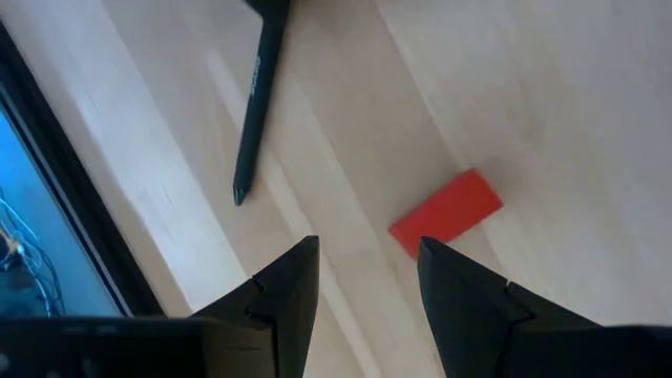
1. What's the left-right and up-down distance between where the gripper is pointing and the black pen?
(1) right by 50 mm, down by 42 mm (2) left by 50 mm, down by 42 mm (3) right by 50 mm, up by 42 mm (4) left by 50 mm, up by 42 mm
4
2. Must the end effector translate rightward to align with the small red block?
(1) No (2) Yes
2
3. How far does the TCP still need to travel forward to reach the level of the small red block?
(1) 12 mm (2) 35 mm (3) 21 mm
2
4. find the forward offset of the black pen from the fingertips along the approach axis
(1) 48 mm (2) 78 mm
2
